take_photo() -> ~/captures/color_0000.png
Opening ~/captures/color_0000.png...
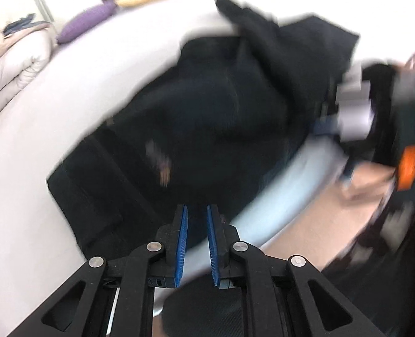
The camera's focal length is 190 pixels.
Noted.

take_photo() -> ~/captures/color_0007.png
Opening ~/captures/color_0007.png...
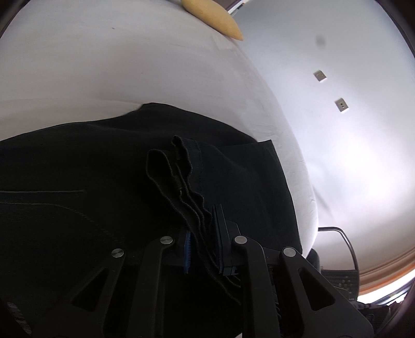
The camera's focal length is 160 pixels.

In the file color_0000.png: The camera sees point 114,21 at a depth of 731 mm.
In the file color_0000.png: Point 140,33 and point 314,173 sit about 647 mm from each other.
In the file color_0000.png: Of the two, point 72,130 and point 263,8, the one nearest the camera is point 72,130.
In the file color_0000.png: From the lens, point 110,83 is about 356 mm away.
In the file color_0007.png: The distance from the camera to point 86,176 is 105 mm.
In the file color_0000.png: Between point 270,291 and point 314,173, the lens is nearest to point 270,291.
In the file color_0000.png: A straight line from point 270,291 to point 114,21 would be 1223 mm long.
